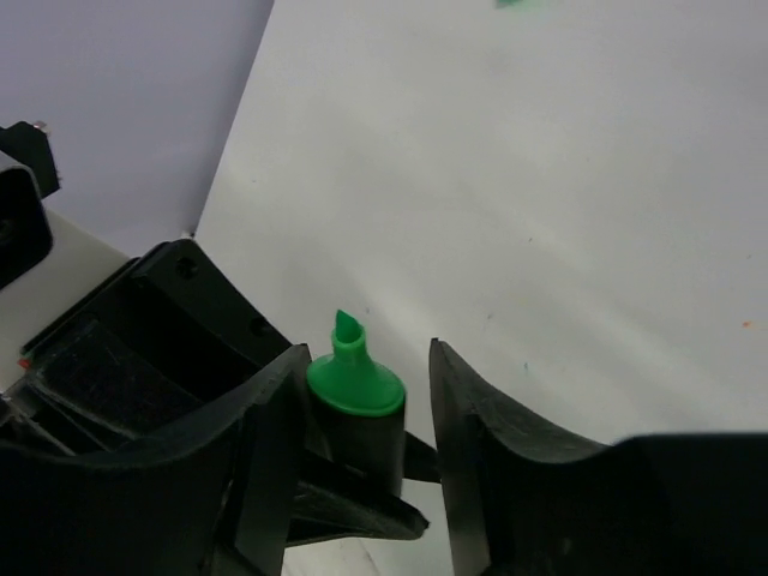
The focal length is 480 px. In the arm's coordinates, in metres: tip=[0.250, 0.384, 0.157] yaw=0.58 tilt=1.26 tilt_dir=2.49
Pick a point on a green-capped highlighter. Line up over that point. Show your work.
Green-capped highlighter: pixel (358, 395)
Where the gripper would land: (565, 370)
Gap right in the image ≈ 0.014 m, after correcting for the viewing angle (in raw pixels, the point is left of the landing spot)
Gap up in the image ≈ -0.014 m
Image right, in the arm's axes = (cos(yaw), sin(yaw)) = (cos(0.58), sin(0.58)) = (0.836, 0.548)
Image up, in the arm's axes = (-sin(yaw), cos(yaw)) = (-0.548, 0.836)
Move = gap right × image right + gap up × image up = 0.014 × (0.836, 0.548) + (-0.014) × (-0.548, 0.836) = (0.019, -0.004) m
Target = tip + move = (0.250, 0.384) + (0.019, -0.004) = (0.269, 0.380) m
Length of the move = √(0.019² + (-0.004)²) = 0.019 m
Lined up already (within 0.02 m)? 0.019 < 0.02, so yes
